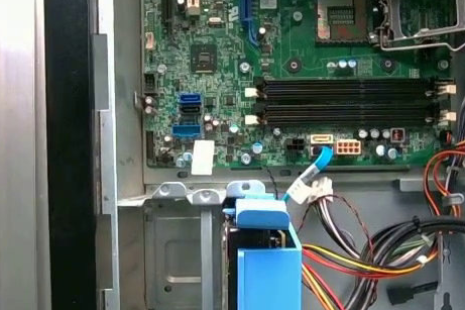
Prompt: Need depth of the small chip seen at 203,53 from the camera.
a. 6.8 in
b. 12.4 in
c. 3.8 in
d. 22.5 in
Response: b. 12.4 in

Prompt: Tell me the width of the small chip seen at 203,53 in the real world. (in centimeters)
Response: 2.0 cm

